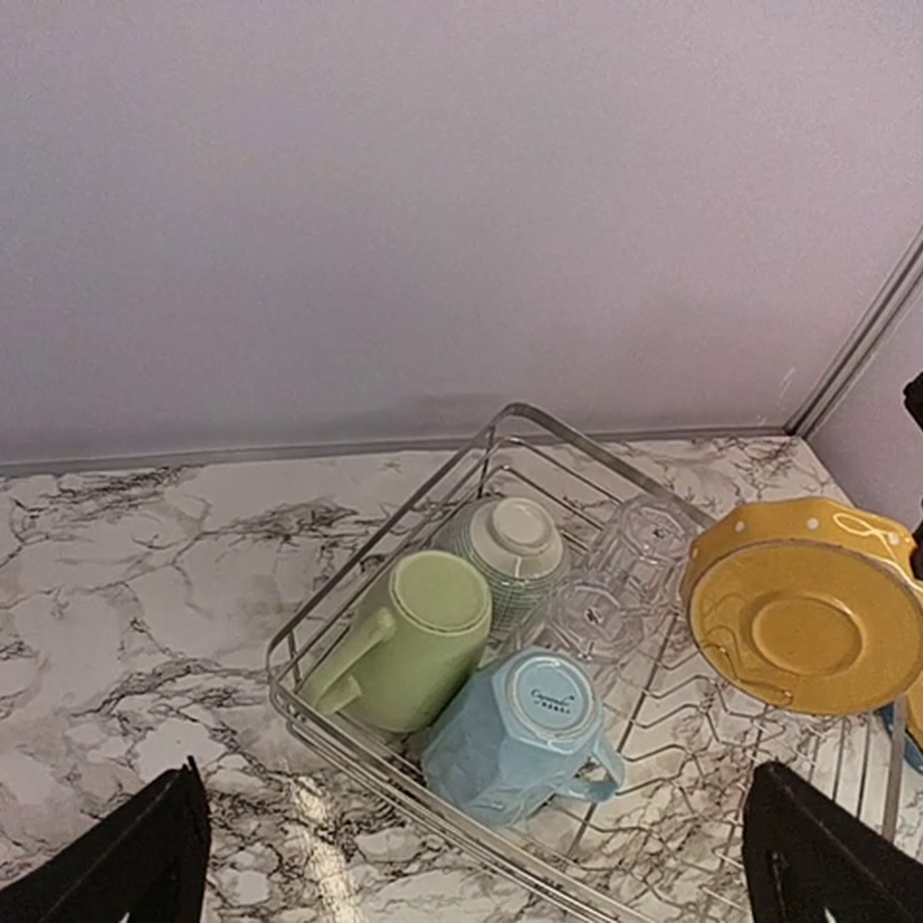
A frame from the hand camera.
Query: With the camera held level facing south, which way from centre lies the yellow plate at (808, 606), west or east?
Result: West.
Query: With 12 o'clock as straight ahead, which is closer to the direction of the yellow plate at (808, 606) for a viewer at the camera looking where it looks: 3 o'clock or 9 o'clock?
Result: 3 o'clock.
